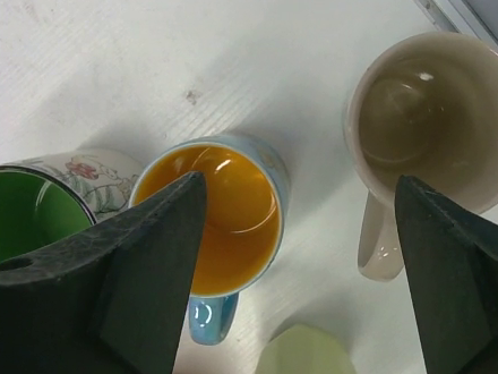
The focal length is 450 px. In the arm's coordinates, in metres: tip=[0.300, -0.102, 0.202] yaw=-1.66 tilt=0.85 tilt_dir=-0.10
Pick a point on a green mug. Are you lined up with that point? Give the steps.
Green mug: at (10, 209)
Where the gripper would land if it went straight down: (300, 146)
Error right in the picture ≈ -0.198 m
Error up in the picture ≈ -0.041 m
Picture right, in the arm's axes = (cos(yaw), sin(yaw)) = (cos(-1.66), sin(-1.66)) = (-0.089, -0.996)
Picture up, in the arm's axes = (-sin(yaw), cos(yaw)) = (0.996, -0.089)
Move = error right × picture right + error up × picture up = -0.198 × (-0.089, -0.996) + (-0.041) × (0.996, -0.089) = (-0.023, 0.201) m
New position = tip + move = (0.300, -0.102) + (-0.023, 0.201) = (0.277, 0.099) m
Distance to move = √((-0.023)² + 0.201²) = 0.202 m
Lined up (within 0.02 m)? 0.202 ≥ 0.02, so no
